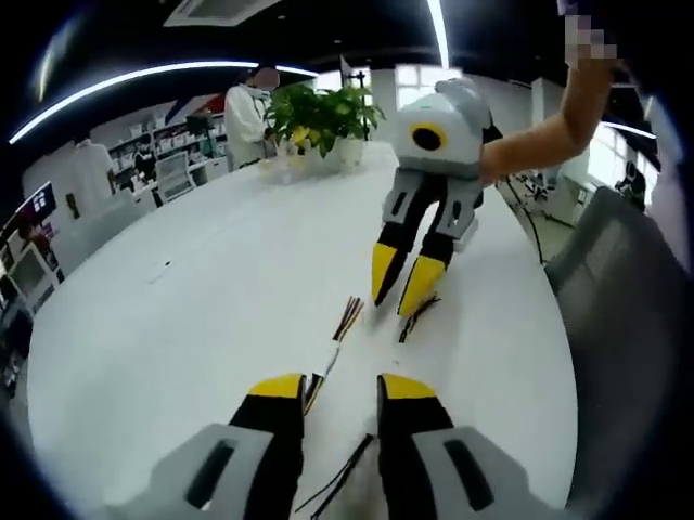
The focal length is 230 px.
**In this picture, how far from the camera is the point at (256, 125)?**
1144 millimetres

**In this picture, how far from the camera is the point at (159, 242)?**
402 millimetres

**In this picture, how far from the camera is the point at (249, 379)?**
162 millimetres

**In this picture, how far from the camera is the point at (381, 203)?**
459 millimetres

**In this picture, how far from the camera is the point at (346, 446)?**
118 millimetres

